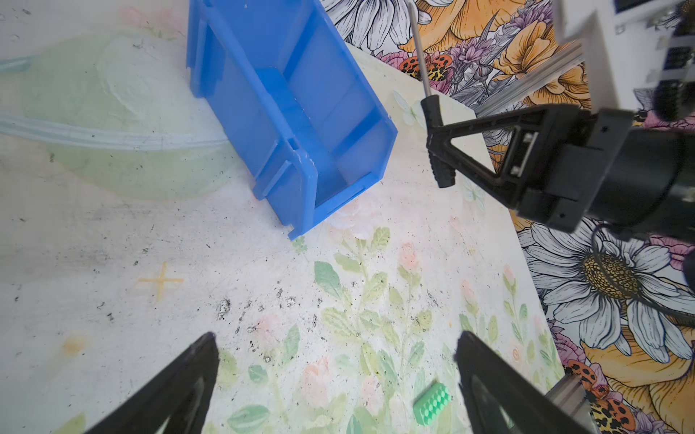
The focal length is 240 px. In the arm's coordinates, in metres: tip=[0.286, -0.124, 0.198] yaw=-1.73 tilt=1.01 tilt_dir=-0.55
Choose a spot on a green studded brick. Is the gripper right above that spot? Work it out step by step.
Green studded brick: pixel (430, 404)
Spot straight below the gripper: (236, 339)
Offset right in the picture ≈ 0.250 m
Offset up in the picture ≈ -0.077 m
Picture right, in the arm's axes = (cos(yaw), sin(yaw)) = (cos(-1.73), sin(-1.73)) = (-0.159, -0.987)
Picture up, in the arm's axes = (-sin(yaw), cos(yaw)) = (0.987, -0.159)
Move = offset right × picture right + offset up × picture up = 0.250 × (-0.159, -0.987) + (-0.077) × (0.987, -0.159) = (-0.116, -0.235) m
Goal = tip + move = (0.286, -0.124) + (-0.116, -0.235) = (0.170, -0.359) m
Distance to move = √((-0.116)² + (-0.235)²) = 0.262 m
Lined up (within 0.02 m)? 0.262 ≥ 0.02, so no
